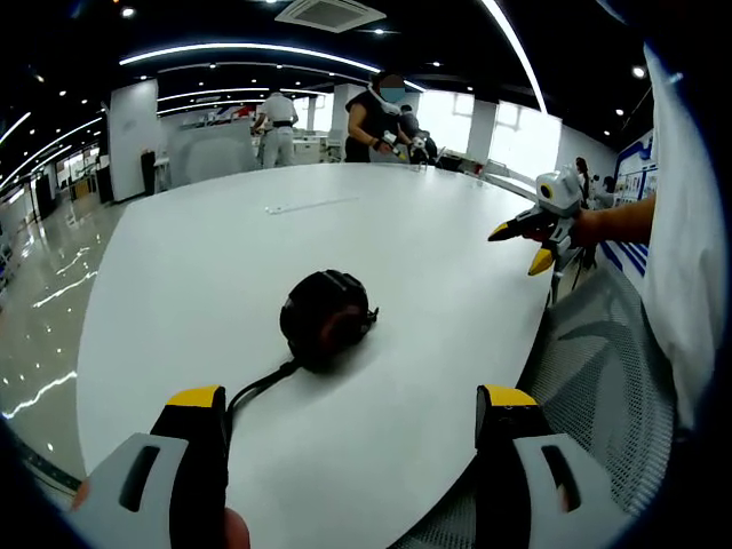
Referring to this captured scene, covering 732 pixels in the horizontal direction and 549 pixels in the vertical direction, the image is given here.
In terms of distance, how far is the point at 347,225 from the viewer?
0.525 m

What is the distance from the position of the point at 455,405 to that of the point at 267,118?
2.807 meters

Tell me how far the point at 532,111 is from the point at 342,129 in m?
4.491

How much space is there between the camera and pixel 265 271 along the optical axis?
0.350 metres

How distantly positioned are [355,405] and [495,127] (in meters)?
5.930

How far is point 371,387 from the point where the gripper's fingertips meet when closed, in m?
0.110

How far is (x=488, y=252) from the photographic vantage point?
51.2 cm

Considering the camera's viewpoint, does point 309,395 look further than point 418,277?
No

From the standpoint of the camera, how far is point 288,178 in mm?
868

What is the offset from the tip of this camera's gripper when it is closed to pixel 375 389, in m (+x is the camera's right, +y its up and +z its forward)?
(0.010, -0.048, 0.098)

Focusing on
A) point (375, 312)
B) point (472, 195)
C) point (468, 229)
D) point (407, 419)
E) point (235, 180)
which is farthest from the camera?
point (472, 195)

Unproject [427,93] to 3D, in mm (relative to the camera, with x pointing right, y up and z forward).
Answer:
(1647, 4646, 4636)

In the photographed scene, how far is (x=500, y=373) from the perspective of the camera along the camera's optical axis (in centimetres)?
23.6

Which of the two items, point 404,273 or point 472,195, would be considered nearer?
point 404,273

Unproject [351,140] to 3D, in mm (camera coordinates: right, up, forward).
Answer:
(-68, 924, 1442)

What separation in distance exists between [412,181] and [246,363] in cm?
108.3

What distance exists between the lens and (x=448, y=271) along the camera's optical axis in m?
0.413

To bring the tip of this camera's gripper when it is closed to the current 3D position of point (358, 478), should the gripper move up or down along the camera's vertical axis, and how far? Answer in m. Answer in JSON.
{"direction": "down", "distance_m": 0.097}

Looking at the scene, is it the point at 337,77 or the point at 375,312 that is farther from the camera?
the point at 337,77

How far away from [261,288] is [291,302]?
14.1 centimetres

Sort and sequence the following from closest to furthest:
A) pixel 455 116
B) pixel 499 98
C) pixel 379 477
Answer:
pixel 379 477 → pixel 499 98 → pixel 455 116

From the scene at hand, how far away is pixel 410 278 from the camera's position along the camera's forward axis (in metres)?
0.379

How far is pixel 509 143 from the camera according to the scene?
394.7cm

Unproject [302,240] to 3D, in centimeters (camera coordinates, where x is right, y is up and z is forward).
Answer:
(-11.1, 6.9, 44.2)

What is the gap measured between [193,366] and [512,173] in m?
5.519

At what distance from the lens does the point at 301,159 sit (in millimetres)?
3192

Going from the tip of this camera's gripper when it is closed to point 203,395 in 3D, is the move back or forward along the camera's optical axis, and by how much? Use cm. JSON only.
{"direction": "back", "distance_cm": 3.7}
